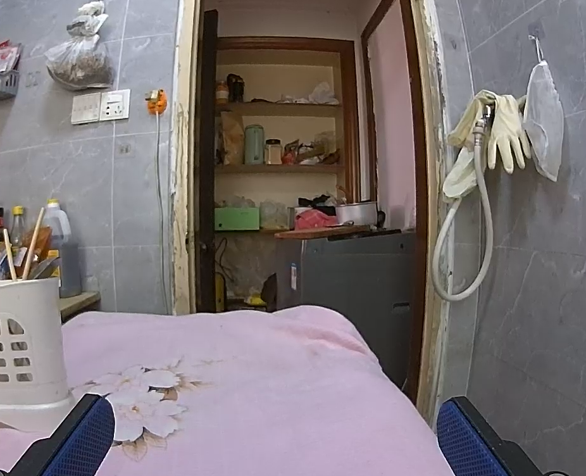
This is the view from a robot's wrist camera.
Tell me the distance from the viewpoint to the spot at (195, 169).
Around 104.5 centimeters.
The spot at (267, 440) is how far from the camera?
Around 27.3 centimeters.
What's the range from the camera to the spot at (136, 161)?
Around 95.0 centimeters.
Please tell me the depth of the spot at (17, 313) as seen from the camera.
Around 25.1 centimeters.
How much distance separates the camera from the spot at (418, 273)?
Around 115.5 centimeters.
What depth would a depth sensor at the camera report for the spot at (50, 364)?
Around 26.8 centimeters.
